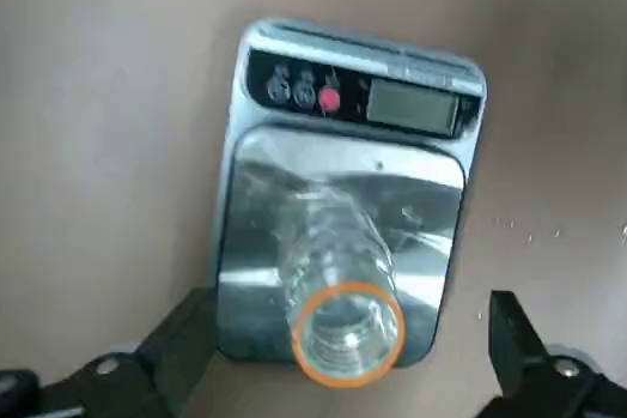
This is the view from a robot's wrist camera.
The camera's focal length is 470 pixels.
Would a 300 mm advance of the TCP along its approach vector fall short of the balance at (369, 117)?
No
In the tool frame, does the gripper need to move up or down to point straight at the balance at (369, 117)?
Up
